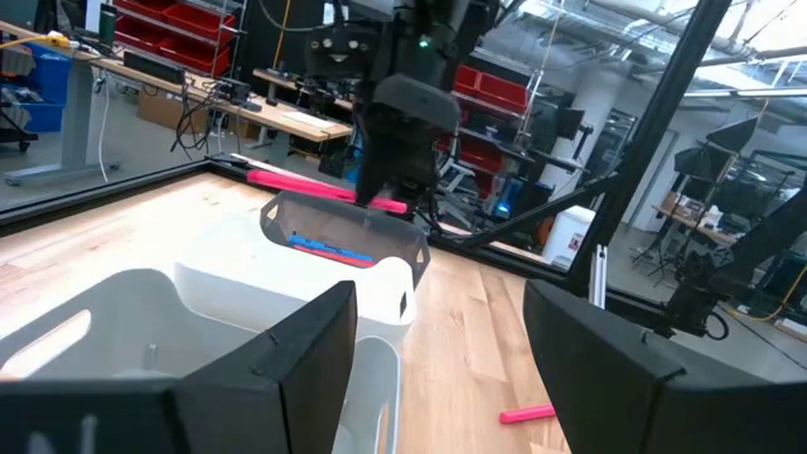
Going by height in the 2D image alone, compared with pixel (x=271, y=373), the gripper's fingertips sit higher.
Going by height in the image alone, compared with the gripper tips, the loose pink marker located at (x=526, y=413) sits lower.
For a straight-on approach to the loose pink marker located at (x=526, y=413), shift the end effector 10.3 cm right and 24.1 cm down.
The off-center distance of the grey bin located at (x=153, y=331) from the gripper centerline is 18.2 cm left.
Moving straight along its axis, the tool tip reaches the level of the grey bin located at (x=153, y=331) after 13.7 cm.
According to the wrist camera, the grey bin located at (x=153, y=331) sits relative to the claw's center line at 10.2 cm down.
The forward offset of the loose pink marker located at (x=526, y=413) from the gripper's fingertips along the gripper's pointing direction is 21.0 cm.
